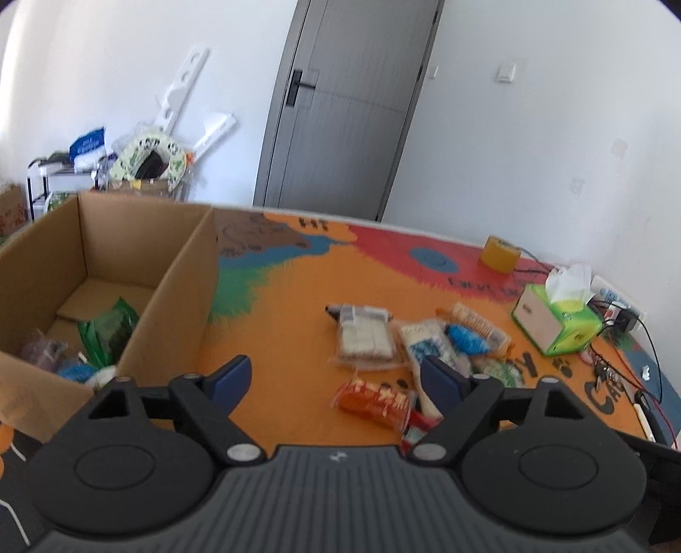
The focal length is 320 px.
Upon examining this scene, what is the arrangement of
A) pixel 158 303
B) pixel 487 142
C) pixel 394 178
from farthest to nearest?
pixel 394 178, pixel 487 142, pixel 158 303

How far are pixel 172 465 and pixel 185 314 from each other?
0.495 feet

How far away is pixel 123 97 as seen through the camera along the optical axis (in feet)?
4.239

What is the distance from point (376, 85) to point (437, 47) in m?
0.476

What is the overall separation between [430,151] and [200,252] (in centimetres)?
163.0

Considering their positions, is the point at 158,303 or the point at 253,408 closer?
the point at 158,303

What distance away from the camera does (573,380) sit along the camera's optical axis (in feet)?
1.072

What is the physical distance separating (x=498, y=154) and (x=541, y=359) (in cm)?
101.3

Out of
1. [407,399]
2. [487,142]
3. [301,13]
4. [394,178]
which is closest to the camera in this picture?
[407,399]

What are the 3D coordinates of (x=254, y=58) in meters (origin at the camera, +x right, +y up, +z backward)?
(-0.463, 1.266, -1.389)

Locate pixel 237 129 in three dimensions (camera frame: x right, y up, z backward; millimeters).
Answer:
(-577, 900, -1605)

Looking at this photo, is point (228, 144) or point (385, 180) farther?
point (385, 180)

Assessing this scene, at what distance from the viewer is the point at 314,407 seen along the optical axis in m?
0.230

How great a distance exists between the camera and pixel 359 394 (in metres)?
0.223

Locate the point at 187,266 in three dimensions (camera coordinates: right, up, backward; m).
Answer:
(-0.096, 0.012, -0.187)

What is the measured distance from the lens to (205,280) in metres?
0.233

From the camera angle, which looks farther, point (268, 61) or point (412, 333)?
point (268, 61)

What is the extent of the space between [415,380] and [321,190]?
1815 millimetres

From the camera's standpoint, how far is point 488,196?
3.710 ft

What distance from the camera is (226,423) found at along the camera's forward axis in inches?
2.75

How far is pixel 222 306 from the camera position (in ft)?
0.992

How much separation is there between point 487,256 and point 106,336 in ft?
2.069

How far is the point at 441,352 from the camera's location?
10.72 inches
